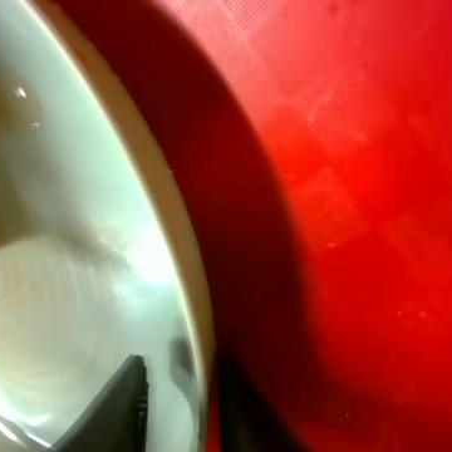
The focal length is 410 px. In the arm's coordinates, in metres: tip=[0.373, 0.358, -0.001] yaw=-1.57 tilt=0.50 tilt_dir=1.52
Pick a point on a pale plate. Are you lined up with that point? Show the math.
Pale plate: at (88, 295)
Going straight down, the gripper lands at: (182, 373)
Error right in the image ≈ -0.028 m
Error up in the image ≈ 0.012 m
Image right, in the arm's axes = (cos(yaw), sin(yaw)) = (cos(-1.57), sin(-1.57)) = (0.001, -1.000)
Image up, in the arm's axes = (-sin(yaw), cos(yaw)) = (1.000, 0.001)
Move = error right × image right + error up × image up = -0.028 × (0.001, -1.000) + 0.012 × (1.000, 0.001) = (0.012, 0.028) m
Target = tip + move = (0.373, 0.358) + (0.012, 0.028) = (0.385, 0.386) m
Length of the move = √(0.012² + 0.028²) = 0.030 m
Lined up (within 0.02 m)? 0.030 ≥ 0.02, so no
